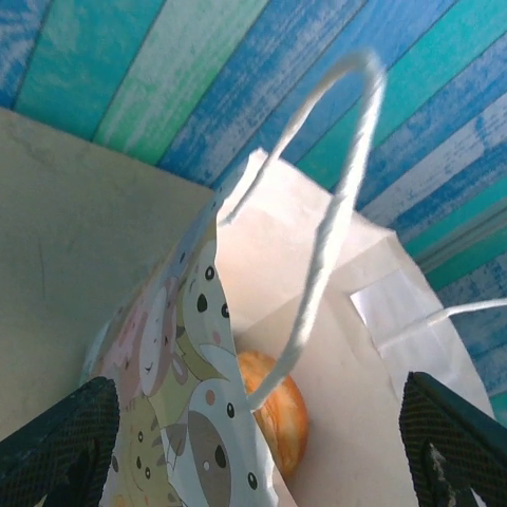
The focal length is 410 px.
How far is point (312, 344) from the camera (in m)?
0.303
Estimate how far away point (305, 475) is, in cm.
27.6
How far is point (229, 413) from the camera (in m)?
0.132
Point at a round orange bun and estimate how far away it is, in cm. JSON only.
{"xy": [282, 421], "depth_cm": 26.7}
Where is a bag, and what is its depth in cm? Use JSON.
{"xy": [190, 446], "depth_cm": 14.6}
